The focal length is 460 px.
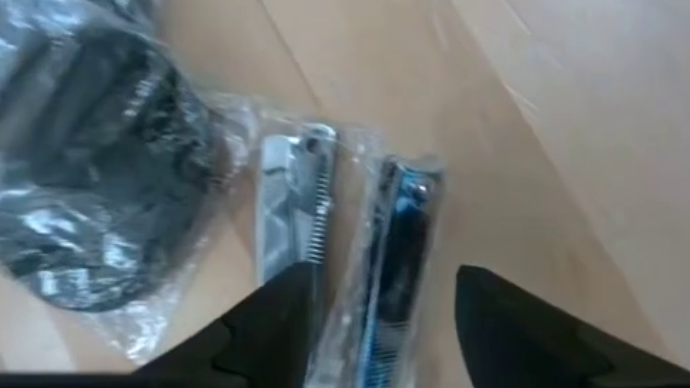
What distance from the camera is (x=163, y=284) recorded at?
149mm

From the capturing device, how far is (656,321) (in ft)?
0.340

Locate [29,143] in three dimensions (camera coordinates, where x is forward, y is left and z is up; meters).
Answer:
(0.138, 0.096, 0.015)

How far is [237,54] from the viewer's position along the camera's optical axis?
5.30 inches

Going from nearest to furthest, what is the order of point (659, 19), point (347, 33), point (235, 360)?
point (235, 360) < point (659, 19) < point (347, 33)

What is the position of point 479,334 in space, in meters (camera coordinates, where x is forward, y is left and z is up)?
(0.090, -0.026, -0.027)

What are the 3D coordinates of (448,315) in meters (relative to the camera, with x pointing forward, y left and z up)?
(0.119, -0.027, -0.031)

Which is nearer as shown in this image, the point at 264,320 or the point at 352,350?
the point at 264,320

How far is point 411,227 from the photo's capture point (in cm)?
12.0

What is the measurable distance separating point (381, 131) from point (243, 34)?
50mm

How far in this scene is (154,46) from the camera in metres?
0.132

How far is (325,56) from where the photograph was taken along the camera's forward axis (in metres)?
0.126

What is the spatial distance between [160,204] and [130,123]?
25 millimetres

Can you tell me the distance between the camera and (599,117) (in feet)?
0.345

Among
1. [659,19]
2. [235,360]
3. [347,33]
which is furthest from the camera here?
[347,33]

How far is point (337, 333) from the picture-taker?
0.130 m

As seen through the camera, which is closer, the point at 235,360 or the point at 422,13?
the point at 235,360

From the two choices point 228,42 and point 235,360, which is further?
point 228,42

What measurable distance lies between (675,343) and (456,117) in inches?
2.78

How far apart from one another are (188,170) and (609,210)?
11.1cm

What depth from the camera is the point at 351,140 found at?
12.5 cm

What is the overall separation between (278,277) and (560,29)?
0.277ft
